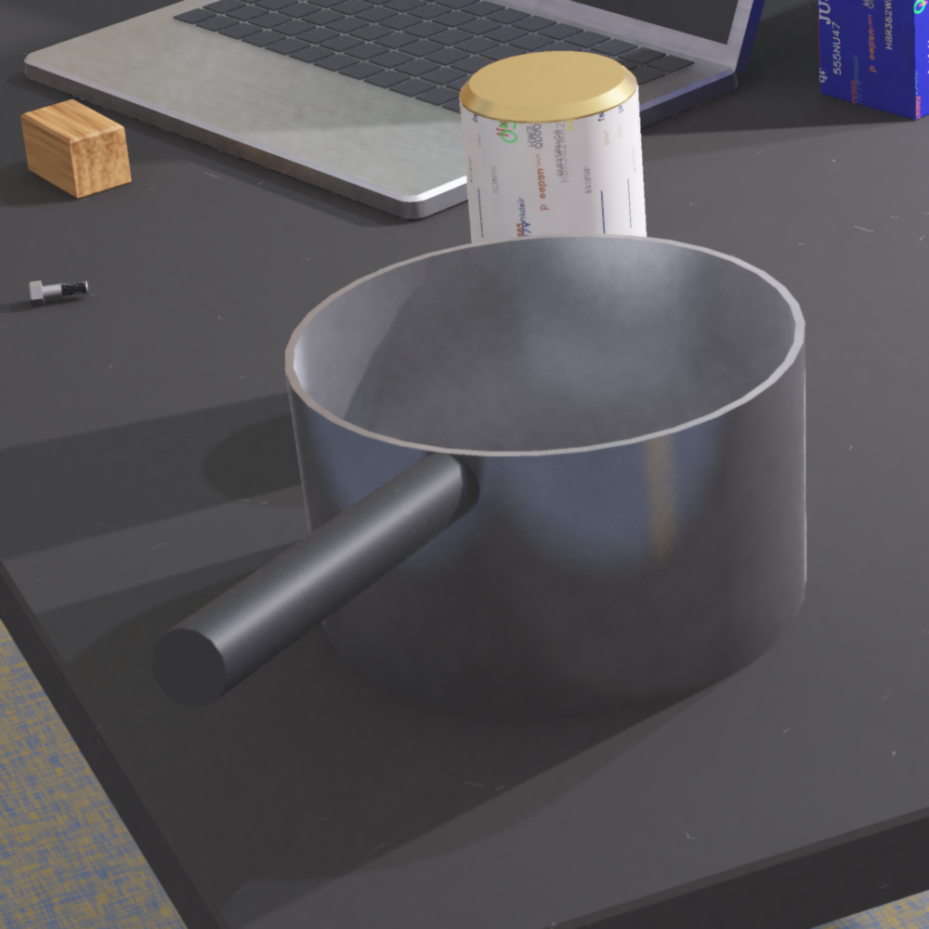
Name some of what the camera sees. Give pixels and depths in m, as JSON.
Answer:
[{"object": "bolt", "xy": [53, 292], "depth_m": 1.315}, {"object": "laptop", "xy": [379, 77], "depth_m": 1.494}]

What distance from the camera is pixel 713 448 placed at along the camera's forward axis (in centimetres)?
96.8

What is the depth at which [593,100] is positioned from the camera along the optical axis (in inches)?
44.88

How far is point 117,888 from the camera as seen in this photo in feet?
7.738

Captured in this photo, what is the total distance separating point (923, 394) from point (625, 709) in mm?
242

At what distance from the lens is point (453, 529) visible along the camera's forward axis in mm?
969

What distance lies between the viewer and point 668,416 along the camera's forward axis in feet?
3.659

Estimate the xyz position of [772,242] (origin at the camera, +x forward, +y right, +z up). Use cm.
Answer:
(131.7, 12.9, 9.3)

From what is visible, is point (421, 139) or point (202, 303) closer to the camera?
point (202, 303)

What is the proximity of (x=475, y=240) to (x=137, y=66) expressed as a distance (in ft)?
1.342

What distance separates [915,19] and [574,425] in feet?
1.208

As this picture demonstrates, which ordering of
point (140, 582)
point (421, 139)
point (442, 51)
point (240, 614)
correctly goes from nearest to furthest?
point (240, 614) < point (140, 582) < point (421, 139) < point (442, 51)

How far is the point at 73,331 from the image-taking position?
50.88 inches

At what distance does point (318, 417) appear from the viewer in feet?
3.248

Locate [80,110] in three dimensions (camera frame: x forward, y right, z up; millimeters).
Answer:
(1441, -176, 163)

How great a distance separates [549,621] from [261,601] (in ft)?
0.538

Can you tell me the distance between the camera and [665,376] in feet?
3.637

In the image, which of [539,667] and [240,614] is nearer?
[240,614]
